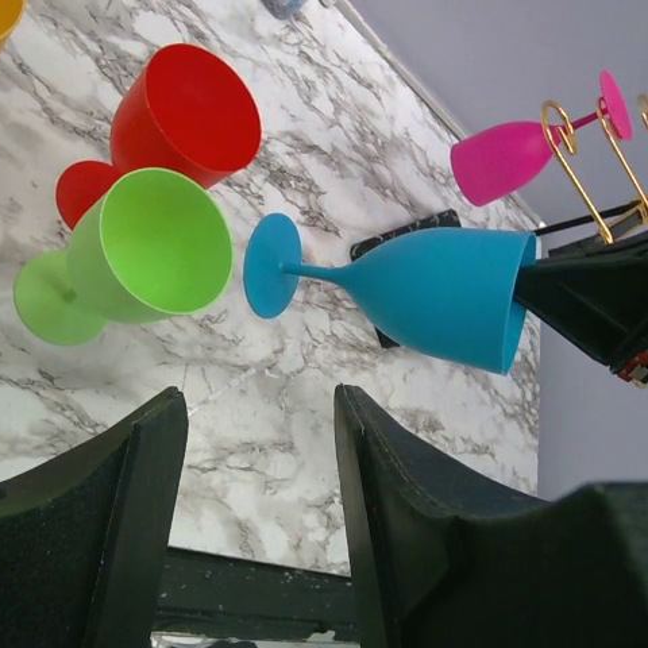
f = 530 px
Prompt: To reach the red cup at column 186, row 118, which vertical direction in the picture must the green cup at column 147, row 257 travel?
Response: up

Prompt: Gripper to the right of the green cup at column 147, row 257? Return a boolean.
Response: True

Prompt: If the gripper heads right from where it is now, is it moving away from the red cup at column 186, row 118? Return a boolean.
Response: True

